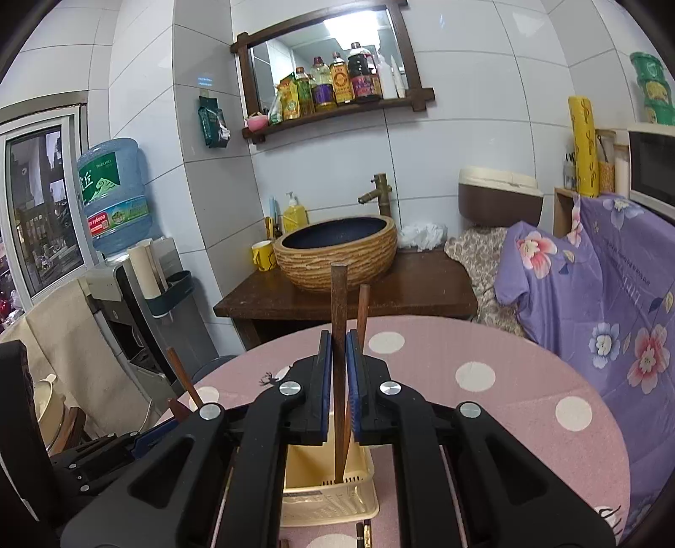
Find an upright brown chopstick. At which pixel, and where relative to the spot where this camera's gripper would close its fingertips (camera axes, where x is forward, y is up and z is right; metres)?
(338, 295), offset (-0.013, 0.026, -0.001)

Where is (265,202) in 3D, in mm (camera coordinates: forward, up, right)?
(1089, 310, -319)

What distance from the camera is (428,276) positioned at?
71.4cm

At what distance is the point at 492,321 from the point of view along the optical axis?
0.553m

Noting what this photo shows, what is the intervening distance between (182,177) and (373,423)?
87.8cm

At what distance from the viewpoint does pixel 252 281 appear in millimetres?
939

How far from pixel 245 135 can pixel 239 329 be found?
787mm

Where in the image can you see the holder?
[329, 498]

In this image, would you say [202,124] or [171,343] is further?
[171,343]

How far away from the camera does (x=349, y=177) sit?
96.2cm

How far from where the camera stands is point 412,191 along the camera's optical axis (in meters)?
0.927

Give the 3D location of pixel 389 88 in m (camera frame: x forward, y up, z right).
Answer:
(0.708, 0.625, 0.174)

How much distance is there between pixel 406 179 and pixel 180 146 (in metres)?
0.806

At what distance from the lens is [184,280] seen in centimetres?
74.5

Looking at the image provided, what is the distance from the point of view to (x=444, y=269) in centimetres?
73.8

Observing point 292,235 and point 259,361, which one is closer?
point 259,361

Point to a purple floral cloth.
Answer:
(612, 295)

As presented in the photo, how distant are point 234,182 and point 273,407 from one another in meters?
1.010

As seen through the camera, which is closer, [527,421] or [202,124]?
[527,421]

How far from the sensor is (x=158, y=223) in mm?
789
